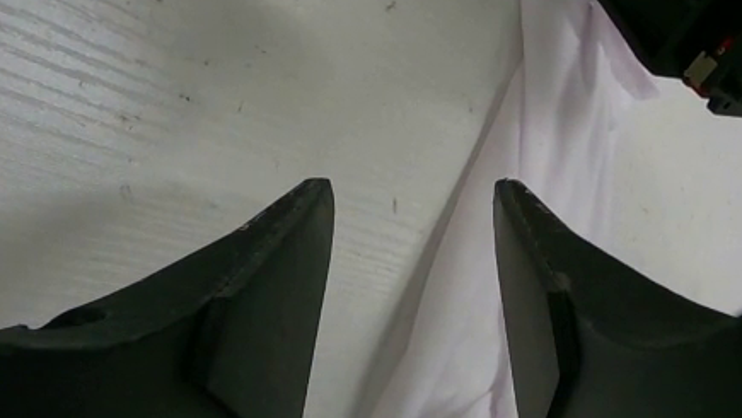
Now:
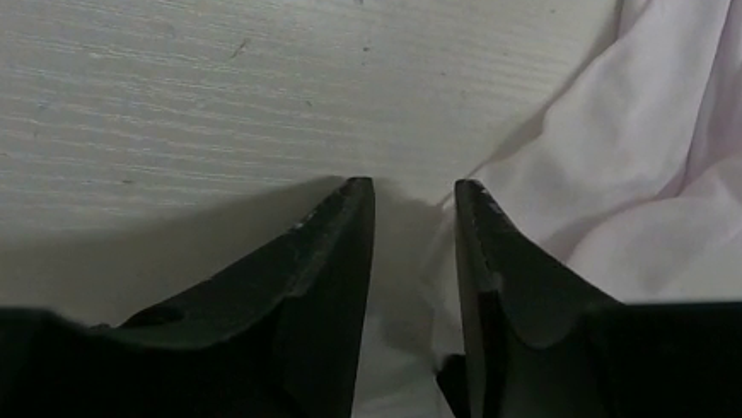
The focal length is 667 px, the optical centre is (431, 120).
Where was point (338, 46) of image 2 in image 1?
hidden
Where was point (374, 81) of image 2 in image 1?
hidden
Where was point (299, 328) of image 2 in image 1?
on the gripper
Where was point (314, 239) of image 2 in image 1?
on the gripper
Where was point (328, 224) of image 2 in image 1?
on the gripper
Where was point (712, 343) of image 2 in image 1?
on the gripper
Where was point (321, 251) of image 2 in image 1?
on the gripper
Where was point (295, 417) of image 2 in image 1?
on the gripper
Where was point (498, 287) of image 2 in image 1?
on the gripper
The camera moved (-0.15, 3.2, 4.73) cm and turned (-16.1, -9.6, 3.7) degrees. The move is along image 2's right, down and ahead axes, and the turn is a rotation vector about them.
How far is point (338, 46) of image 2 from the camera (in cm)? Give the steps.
Match in image 1: hidden, so can't triangulate
Depth ~ 14.3 cm
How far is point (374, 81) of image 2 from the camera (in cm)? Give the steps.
Match in image 1: hidden, so can't triangulate
Depth ~ 15.1 cm
